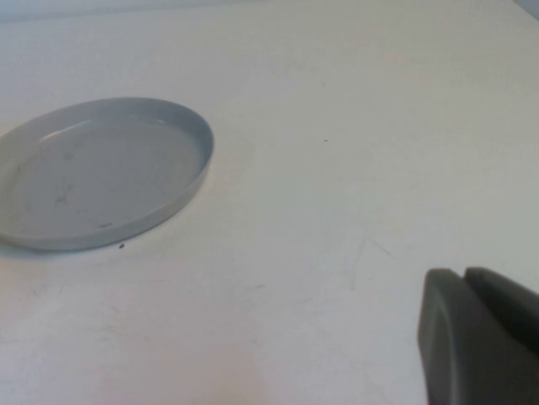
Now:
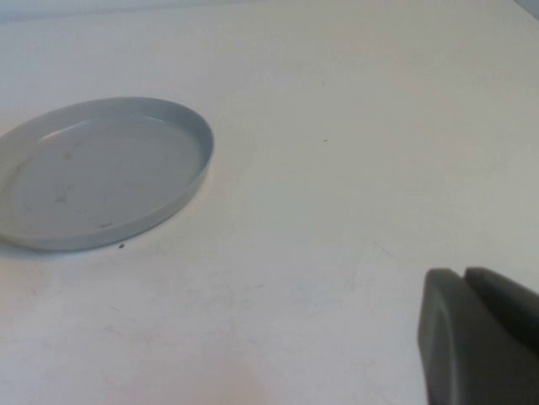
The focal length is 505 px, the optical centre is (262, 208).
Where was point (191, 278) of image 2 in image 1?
[191, 278]
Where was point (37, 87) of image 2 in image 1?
[37, 87]
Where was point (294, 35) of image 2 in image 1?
[293, 35]
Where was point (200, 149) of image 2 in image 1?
[199, 150]
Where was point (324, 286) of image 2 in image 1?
[324, 286]
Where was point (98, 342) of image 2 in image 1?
[99, 342]
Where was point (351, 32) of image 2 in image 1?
[350, 32]
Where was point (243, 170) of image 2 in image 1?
[243, 170]
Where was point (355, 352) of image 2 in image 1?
[355, 352]
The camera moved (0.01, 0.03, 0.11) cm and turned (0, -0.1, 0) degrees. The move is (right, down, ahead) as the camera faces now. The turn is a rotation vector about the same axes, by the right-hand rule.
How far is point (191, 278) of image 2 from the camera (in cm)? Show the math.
In image 1: (191, 278)
Lens distortion: small
Corrected for the turn = (191, 278) rotated by (0, 0.1, 0) degrees = (192, 278)
Shift in x = 192 - 191 = 1 px, too small to triangulate
Depth ≈ 32.0 cm
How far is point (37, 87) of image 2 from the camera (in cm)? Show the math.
In image 1: (37, 87)
Lens distortion: small
Corrected for the turn = (37, 87) rotated by (0, 0.1, 0) degrees = (38, 87)
Shift in x = 38 - 37 = 1 px, too small to triangulate
Depth ≈ 53.0 cm
